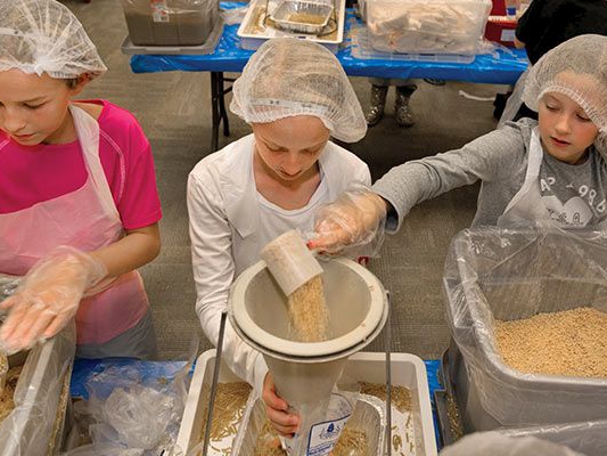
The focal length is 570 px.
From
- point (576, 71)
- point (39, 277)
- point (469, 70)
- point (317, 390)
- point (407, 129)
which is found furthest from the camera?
point (407, 129)

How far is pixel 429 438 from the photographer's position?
992mm

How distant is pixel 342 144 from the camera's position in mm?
3197

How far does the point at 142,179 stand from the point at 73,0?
17.0 feet

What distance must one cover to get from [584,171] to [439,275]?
1308 millimetres

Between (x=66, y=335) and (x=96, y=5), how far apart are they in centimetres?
533

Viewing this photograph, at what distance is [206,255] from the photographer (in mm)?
1237

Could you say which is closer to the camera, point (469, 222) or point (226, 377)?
point (226, 377)

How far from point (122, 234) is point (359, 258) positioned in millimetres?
630

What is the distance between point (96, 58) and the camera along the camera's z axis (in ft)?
3.98

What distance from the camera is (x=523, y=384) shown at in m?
0.85

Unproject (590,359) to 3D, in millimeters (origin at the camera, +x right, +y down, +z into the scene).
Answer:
(559, 256, 1108)

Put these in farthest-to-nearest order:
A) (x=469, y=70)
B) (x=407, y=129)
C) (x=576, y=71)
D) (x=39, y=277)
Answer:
(x=407, y=129) > (x=469, y=70) > (x=576, y=71) > (x=39, y=277)

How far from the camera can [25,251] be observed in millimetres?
1303

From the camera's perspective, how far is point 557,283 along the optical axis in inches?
48.7

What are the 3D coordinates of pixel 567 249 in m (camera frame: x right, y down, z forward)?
(0.56, 0.04, 1.20)

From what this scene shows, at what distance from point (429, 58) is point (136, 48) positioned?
1.31m

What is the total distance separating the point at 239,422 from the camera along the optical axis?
3.54 ft

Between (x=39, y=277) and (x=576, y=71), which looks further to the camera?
(x=576, y=71)

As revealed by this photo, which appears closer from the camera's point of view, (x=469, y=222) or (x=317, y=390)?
(x=317, y=390)

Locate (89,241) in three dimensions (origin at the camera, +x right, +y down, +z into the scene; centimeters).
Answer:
(-49, 3, 132)

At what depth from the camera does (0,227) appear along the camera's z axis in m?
1.27

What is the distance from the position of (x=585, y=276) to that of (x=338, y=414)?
64 cm
